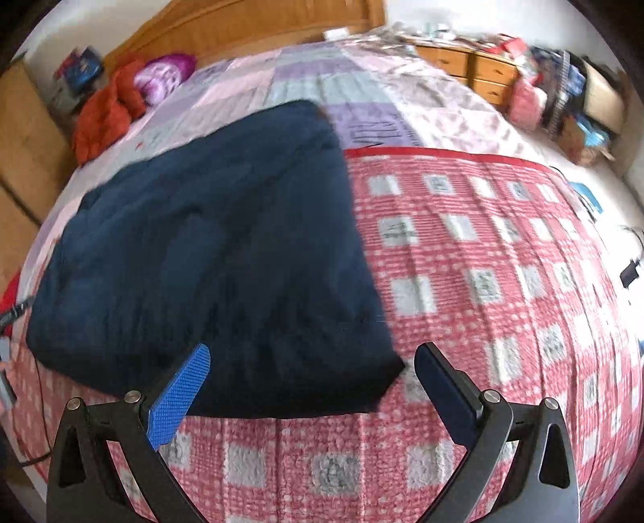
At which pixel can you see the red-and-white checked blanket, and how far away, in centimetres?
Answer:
x=502, y=257, 22 cm
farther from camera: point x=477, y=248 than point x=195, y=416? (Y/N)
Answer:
Y
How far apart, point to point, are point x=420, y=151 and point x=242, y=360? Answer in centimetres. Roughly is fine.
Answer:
38
